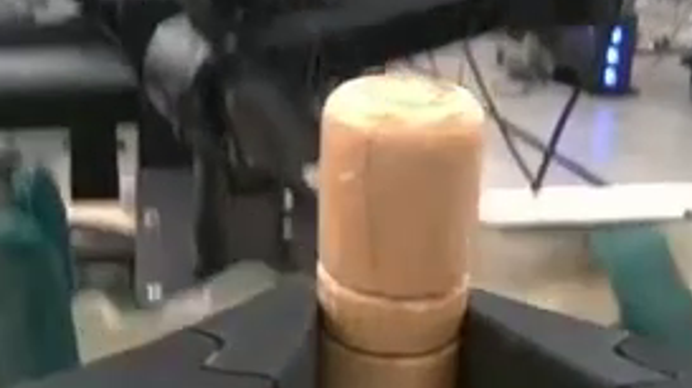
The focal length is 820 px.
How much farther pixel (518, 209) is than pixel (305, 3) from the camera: 0.205 m.
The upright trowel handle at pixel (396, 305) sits 0.091 m from the camera.
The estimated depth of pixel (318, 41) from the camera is 0.444 m.
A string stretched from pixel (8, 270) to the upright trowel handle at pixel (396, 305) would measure 0.076 m.
